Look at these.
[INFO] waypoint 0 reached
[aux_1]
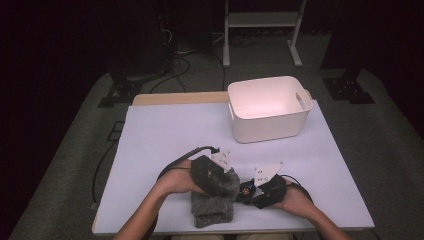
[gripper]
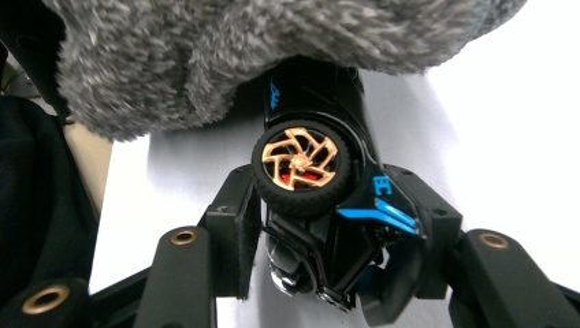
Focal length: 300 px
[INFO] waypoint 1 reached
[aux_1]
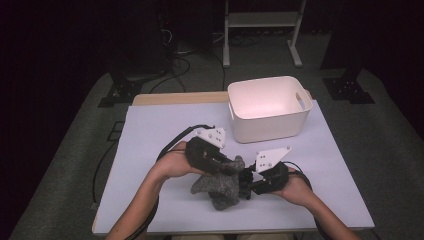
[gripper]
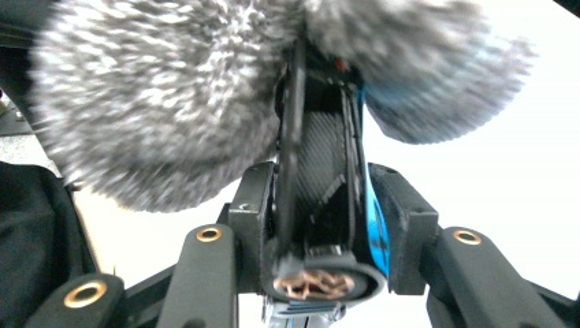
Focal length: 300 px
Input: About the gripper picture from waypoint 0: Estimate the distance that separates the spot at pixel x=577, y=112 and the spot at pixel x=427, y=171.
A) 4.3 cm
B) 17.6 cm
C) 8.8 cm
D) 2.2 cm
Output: C
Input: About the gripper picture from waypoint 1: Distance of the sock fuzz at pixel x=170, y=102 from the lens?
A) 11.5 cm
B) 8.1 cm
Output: B
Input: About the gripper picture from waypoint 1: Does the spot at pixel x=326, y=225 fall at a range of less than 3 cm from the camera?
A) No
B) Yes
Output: A
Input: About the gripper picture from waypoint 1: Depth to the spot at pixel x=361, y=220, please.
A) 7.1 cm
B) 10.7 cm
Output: A
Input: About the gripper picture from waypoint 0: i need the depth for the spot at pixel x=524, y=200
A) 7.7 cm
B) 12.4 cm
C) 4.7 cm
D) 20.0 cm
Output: B
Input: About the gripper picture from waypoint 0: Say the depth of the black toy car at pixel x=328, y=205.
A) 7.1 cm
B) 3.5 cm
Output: A
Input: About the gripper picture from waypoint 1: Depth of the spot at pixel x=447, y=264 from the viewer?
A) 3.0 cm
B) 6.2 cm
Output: B
